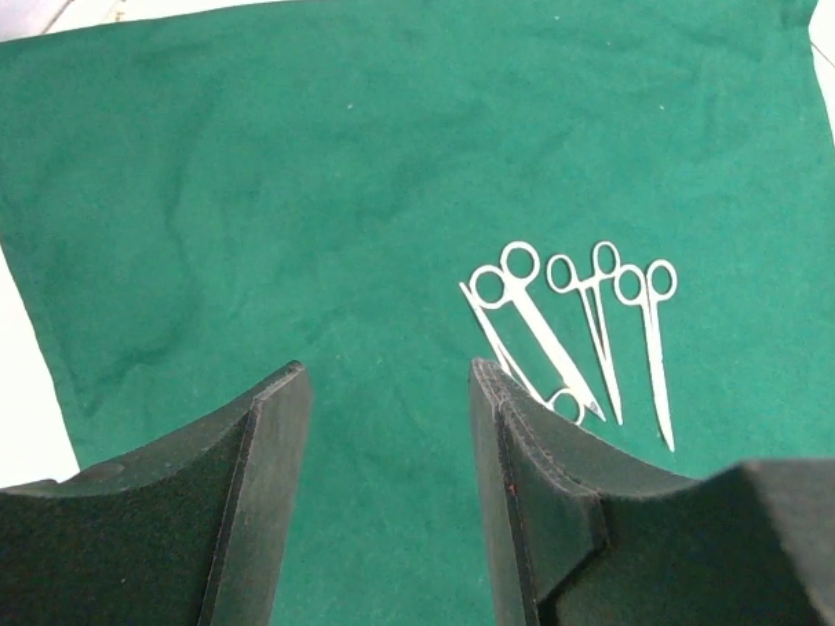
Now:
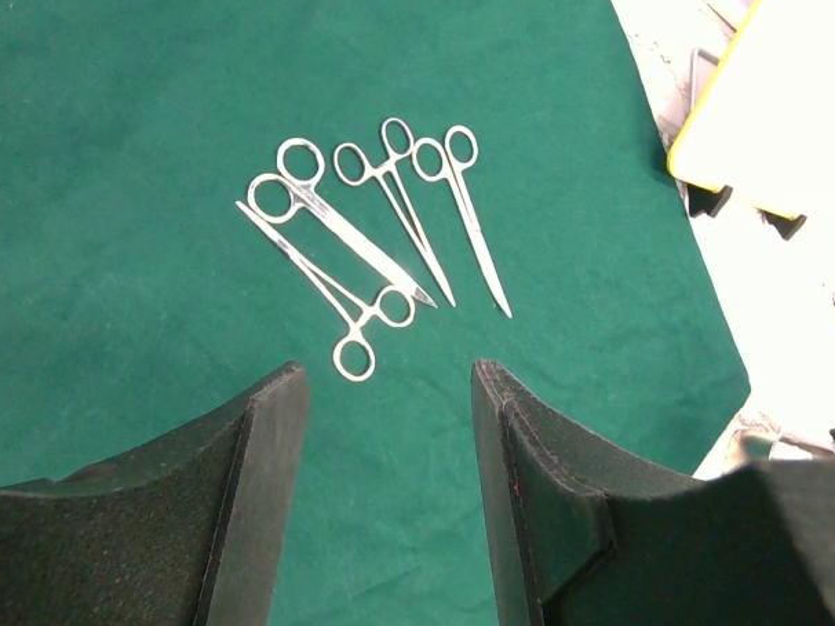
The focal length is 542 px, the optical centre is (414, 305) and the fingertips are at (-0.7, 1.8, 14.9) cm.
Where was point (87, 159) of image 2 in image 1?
[362, 225]
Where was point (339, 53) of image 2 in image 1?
[575, 179]
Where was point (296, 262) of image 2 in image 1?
[493, 345]
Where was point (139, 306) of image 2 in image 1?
[364, 348]
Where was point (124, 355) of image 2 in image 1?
[342, 384]
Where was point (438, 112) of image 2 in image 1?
[648, 244]
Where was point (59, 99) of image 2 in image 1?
[359, 177]
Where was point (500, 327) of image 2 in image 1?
[660, 457]
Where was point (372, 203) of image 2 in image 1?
[570, 311]
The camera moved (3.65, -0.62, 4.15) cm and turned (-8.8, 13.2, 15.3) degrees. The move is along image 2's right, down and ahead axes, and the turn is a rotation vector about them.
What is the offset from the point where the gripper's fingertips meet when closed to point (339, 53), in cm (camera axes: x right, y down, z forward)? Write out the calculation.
Match in image 1: (575, 179)
Lens distortion: small
With the camera's turn undone = (575, 179) rotated by (8.8, -13.2, -15.3) degrees = (401, 71)
Disparity in x = 401 - 339 = 62 px
Pixels from centre = 401 - 414 = -13 px
Depth = (focal length * move right - pixels from centre * move ahead) / disparity = (542 * 3.65 - (-13) * 4.15) / 62 = (1978.3 - (-53.95)) / 62 = 2032.25 / 62 = 32.8 cm
Right of the camera = (x - centre x) * depth / focal length = (339 - 414) * 32.8 / 542 = -4.5 cm
Down from the camera = (y - centre y) * depth / focal length = (53 - 305) * 32.8 / 542 = -15.3 cm
Offset = (right, down, depth) - fingertips = (-4.5, -15.3, 32.8) - (-0.7, 1.8, 14.9) = (-3.8, -17.1, 17.9) cm
Between the fingers? no
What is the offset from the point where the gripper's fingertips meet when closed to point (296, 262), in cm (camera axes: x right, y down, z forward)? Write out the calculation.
Match in image 1: (493, 345)
Lens distortion: small
With the camera's turn undone = (493, 345) rotated by (8.8, -13.2, -15.3) degrees = (365, 257)
Disparity in x = 365 - 296 = 69 px
Pixels from centre = 365 - 414 = -49 px
Depth = (focal length * move right - pixels from centre * move ahead) / disparity = (542 * 3.65 - (-49) * 4.15) / 69 = (1978.3 - (-203.35)) / 69 = 2181.65 / 69 = 31.6 cm
Right of the camera = (x - centre x) * depth / focal length = (296 - 414) * 31.6 / 542 = -6.9 cm
Down from the camera = (y - centre y) * depth / focal length = (262 - 305) * 31.6 / 542 = -2.5 cm
Offset = (right, down, depth) - fingertips = (-6.9, -2.5, 31.6) - (-0.7, 1.8, 14.9) = (-6.2, -4.3, 16.7) cm
Between the fingers? no
